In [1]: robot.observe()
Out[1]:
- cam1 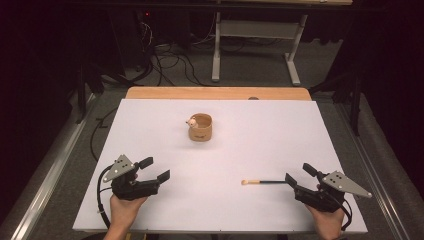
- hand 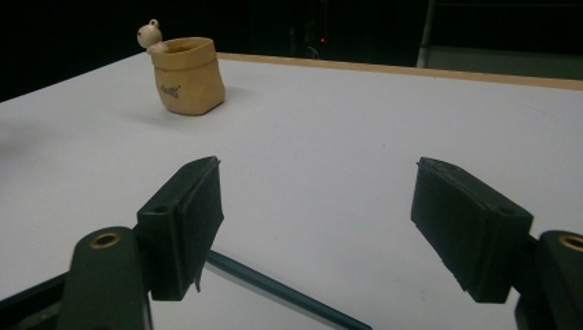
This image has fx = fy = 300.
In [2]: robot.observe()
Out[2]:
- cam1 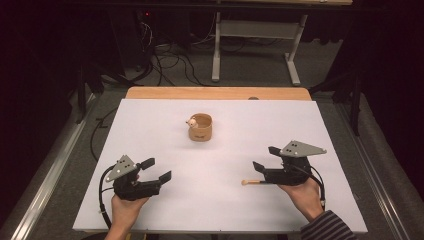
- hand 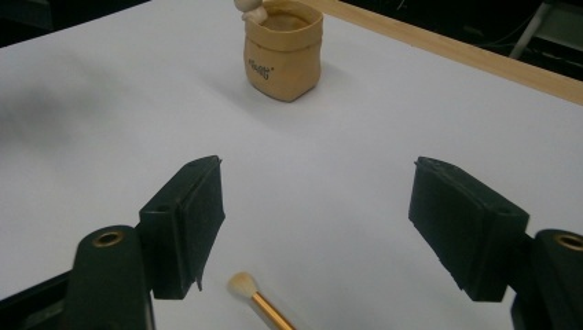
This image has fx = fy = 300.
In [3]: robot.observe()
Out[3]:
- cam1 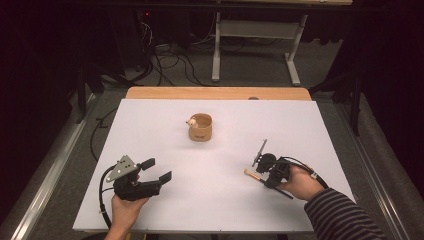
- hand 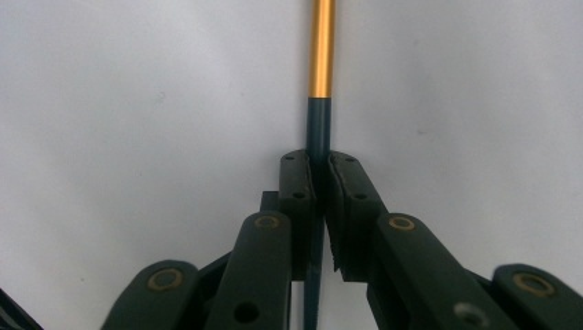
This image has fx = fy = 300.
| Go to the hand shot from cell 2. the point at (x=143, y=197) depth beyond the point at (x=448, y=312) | 0.06 m |
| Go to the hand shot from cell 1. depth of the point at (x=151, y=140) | 0.32 m |
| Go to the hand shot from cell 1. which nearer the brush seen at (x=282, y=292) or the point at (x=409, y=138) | The brush seen at (x=282, y=292) |
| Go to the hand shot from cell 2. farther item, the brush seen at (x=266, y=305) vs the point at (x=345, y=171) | The point at (x=345, y=171) |
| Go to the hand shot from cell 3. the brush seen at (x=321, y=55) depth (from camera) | 0.09 m |
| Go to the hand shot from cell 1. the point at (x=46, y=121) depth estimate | 0.39 m |
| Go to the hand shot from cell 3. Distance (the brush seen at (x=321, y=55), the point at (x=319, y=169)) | 0.04 m |
